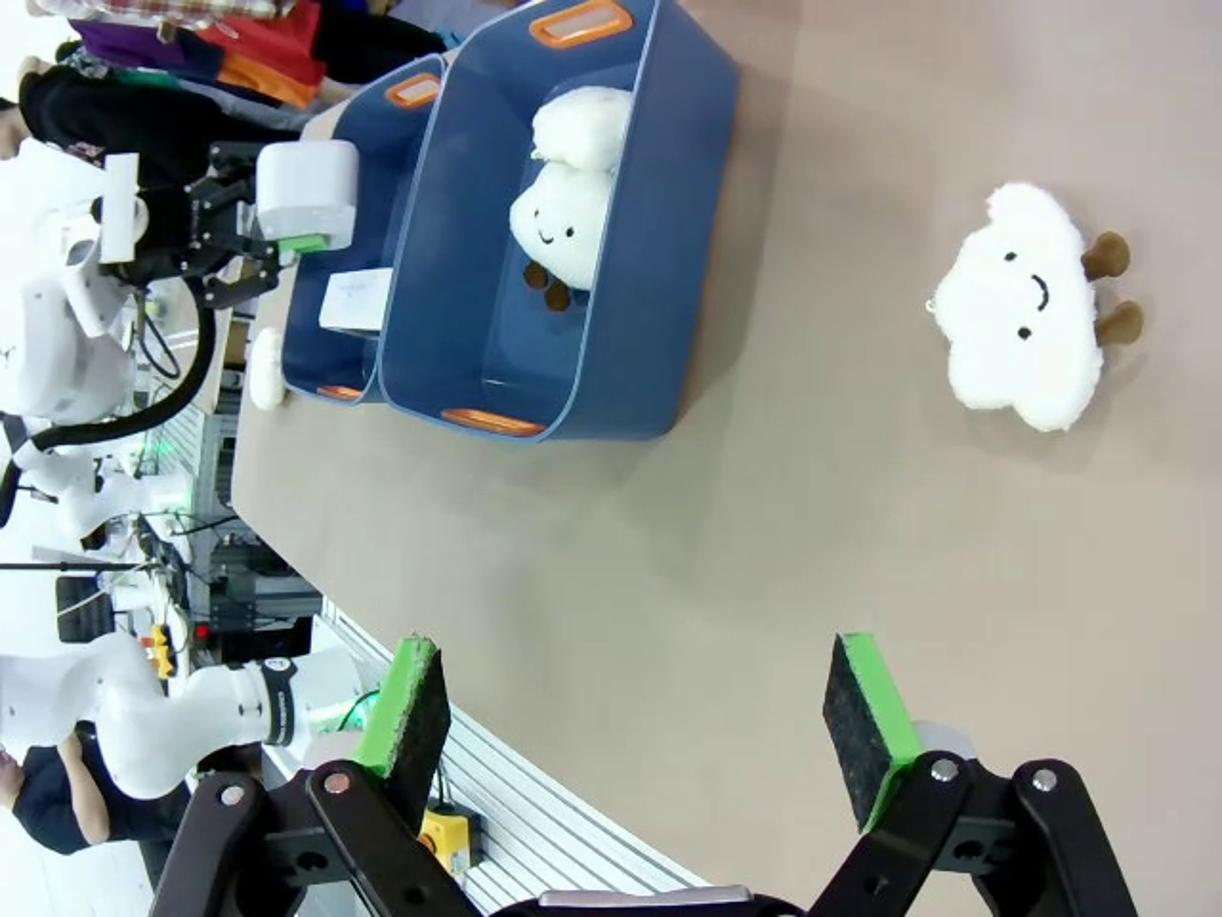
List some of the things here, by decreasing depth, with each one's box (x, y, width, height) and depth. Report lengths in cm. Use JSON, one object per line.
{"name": "blue storage bin", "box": [283, 55, 162, 350], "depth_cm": 57.8}
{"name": "white box", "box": [319, 267, 74, 67], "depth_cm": 51.7}
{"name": "blue storage bin", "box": [378, 0, 361, 441], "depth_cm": 49.3}
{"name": "white cloud plush toy", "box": [510, 162, 105, 128], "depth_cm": 39.8}
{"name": "white cloud plush toy", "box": [533, 86, 99, 86], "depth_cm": 37.2}
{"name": "white cloud plush toy", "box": [928, 183, 214, 249], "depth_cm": 23.9}

